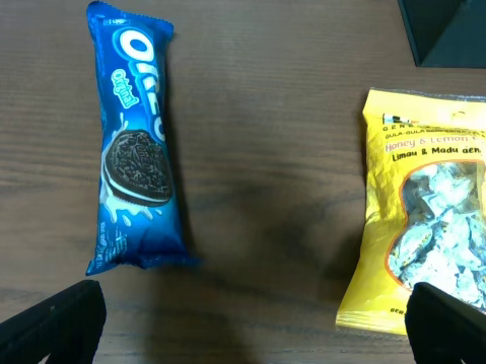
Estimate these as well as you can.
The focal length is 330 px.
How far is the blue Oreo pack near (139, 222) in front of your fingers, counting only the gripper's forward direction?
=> For the fingertips to be even with the blue Oreo pack near (139, 222), the arm must advance 66 mm.
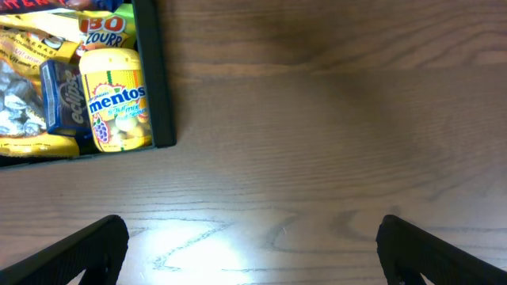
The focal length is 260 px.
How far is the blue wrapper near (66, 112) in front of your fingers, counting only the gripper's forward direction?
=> For the fingertips to be even with the blue wrapper near (66, 112), the arm must advance 166 mm.
